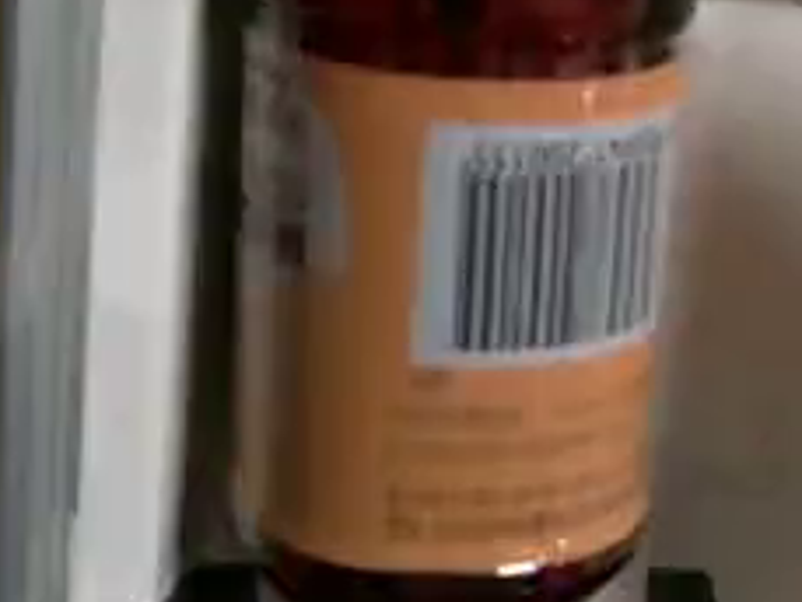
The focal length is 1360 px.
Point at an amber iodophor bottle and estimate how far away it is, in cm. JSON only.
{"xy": [464, 85], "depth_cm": 11.1}
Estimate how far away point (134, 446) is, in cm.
12.7
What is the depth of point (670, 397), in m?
0.162
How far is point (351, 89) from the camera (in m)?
0.113
